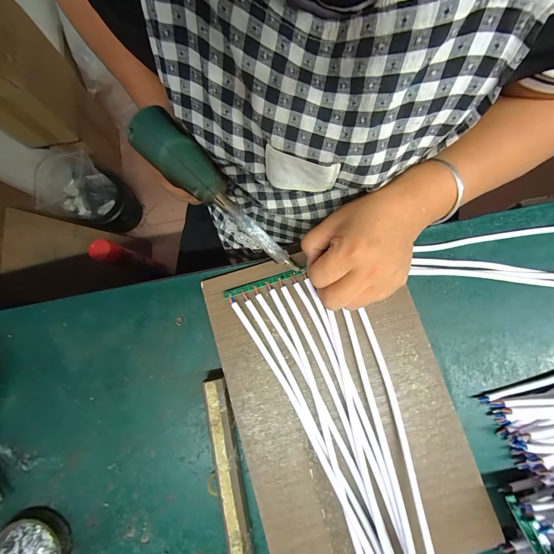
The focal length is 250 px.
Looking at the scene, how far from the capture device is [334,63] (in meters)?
0.156

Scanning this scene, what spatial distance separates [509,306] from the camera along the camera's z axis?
0.255 metres

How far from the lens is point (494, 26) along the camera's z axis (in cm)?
12.7

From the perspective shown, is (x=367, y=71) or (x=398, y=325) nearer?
(x=367, y=71)

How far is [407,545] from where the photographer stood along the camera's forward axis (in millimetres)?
191

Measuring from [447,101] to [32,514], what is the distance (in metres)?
0.473

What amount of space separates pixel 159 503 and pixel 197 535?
4.5cm

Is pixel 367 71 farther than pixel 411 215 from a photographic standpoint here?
No

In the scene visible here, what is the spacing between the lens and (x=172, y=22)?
6.13 inches

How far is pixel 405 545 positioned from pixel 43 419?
34.3 cm

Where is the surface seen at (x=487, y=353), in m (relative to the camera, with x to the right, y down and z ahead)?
(0.211, 0.077, 0.248)

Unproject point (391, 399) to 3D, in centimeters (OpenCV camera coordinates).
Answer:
(10.7, 11.4, 23.1)

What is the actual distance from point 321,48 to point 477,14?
0.265 feet

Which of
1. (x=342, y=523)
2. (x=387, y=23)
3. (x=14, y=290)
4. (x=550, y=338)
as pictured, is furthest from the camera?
(x=14, y=290)

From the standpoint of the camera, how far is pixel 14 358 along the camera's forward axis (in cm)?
25.4

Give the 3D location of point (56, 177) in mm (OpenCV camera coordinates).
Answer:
(-676, -307, 759)

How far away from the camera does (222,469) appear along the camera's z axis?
0.728 ft

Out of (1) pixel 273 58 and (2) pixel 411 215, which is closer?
(1) pixel 273 58

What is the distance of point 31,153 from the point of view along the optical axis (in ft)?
2.553

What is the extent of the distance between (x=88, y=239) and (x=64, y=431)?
2.426 ft

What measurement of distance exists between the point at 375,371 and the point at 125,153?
1.215m

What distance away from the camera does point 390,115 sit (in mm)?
154

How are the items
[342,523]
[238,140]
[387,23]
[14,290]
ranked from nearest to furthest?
1. [387,23]
2. [238,140]
3. [342,523]
4. [14,290]
